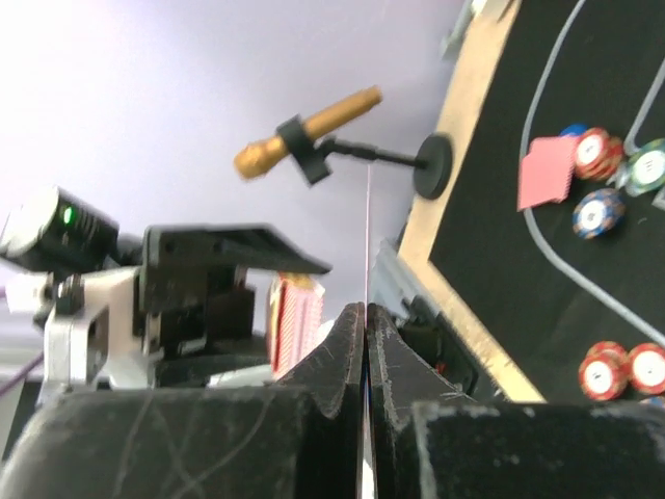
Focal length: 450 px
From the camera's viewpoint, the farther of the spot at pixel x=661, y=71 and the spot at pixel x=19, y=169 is the spot at pixel x=19, y=169.
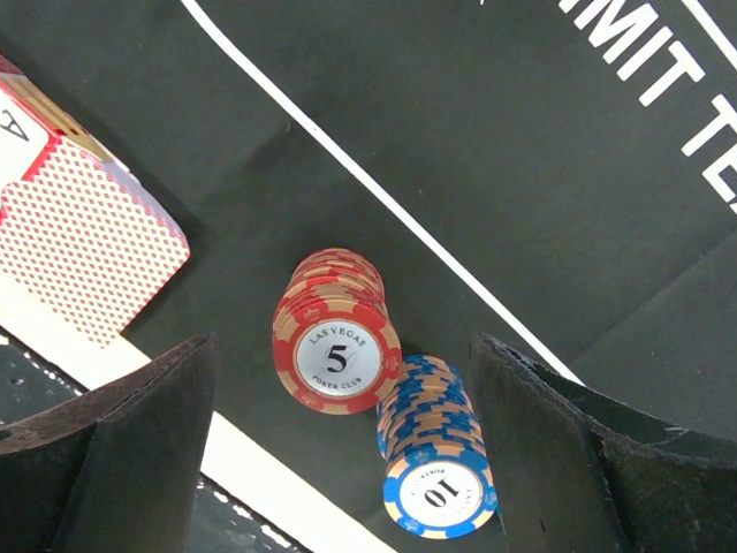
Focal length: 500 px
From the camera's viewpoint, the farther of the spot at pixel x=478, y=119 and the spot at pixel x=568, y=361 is the spot at pixel x=568, y=361.
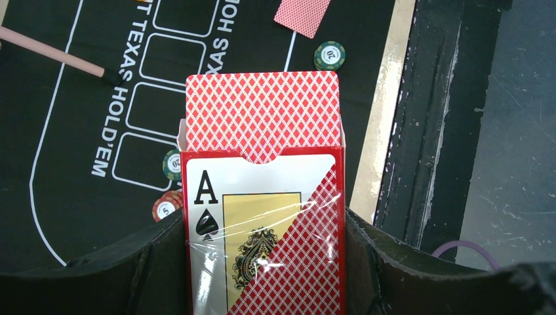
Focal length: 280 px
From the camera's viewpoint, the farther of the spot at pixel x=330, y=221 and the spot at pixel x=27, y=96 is the spot at pixel x=27, y=96.
